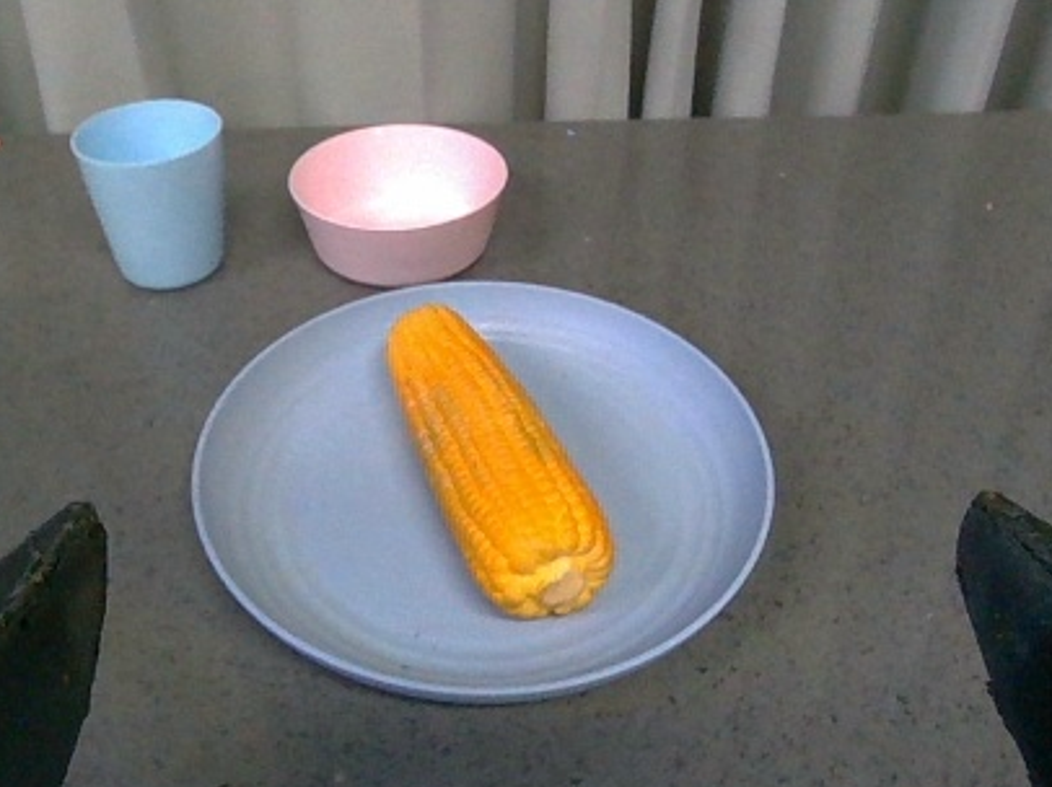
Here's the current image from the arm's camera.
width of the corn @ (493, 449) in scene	0.05 meters.
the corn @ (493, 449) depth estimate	0.37 meters.
